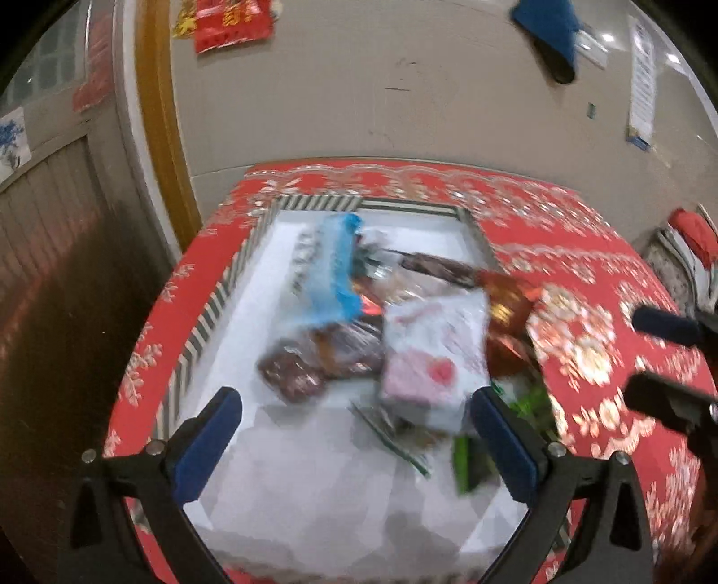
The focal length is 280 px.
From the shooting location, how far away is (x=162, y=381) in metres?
0.167

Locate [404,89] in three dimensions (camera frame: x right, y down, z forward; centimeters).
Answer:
(9.9, -44.1, 41.3)

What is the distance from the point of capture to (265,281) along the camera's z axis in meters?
0.240

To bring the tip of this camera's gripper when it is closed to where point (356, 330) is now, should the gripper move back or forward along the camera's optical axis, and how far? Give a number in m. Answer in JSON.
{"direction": "forward", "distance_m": 0.028}

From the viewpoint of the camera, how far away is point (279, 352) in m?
0.153

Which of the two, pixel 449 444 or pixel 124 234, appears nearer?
pixel 449 444

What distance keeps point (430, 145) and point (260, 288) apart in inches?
19.78

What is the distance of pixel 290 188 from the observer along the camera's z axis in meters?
0.392

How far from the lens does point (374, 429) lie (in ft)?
0.508

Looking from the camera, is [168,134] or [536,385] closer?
[536,385]

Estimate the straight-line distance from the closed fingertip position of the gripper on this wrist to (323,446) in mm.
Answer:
52

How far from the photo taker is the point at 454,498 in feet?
0.406

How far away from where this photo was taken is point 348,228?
0.520 ft

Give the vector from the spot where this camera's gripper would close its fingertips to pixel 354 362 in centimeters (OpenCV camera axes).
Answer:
(0.0, -0.5, 2.6)

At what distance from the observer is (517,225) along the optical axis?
347 millimetres

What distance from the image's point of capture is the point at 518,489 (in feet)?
0.199

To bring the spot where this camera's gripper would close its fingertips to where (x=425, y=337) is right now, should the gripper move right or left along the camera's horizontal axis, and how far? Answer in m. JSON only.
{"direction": "right", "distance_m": 0.037}

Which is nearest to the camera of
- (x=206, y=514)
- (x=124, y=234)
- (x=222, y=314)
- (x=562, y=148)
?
(x=206, y=514)

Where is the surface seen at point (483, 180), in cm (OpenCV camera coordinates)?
(26.0, -26.1, 46.9)

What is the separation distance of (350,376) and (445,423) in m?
0.065

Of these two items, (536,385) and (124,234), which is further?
(124,234)

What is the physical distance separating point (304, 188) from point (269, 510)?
0.409 metres

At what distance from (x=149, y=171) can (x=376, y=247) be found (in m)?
0.476

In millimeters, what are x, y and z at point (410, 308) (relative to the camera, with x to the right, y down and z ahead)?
(34, -1, 168)

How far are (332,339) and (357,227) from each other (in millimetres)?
69

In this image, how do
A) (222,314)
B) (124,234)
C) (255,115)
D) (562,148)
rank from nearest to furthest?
(222,314), (124,234), (255,115), (562,148)

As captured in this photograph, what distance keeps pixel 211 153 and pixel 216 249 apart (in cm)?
36.3
